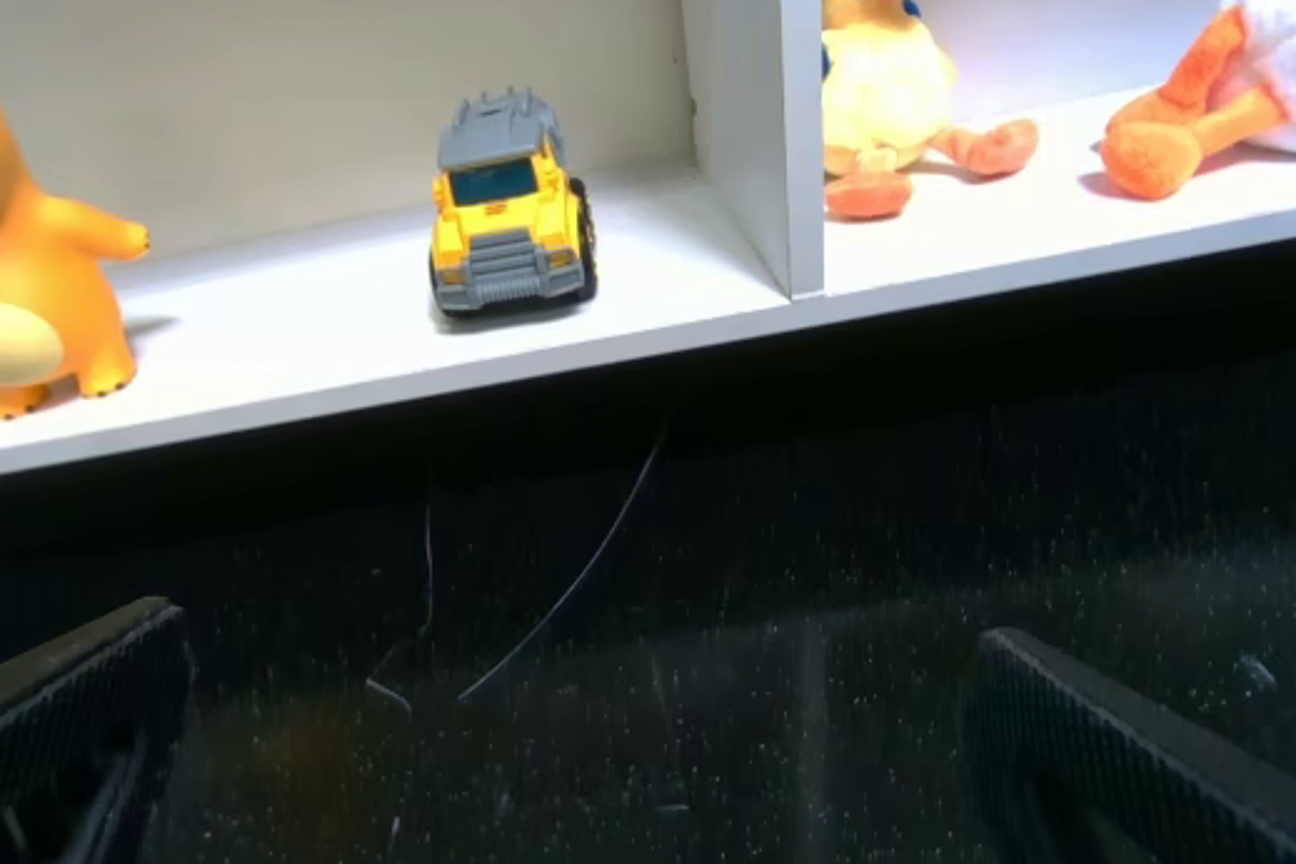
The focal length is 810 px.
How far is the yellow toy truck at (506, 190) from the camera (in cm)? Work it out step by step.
Real size: about 8.6 cm
Edge pixels: (500, 93), (515, 308)
Size in pixels = sqrt((515 - 500)^2 + (308 - 93)^2) = 216 px
Depth = focal length * real size / size in pixels = 810 * 8.6 / 216 = 32.2 cm
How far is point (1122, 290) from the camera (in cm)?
40.8
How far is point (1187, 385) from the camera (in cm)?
34.4
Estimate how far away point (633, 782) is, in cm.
24.6
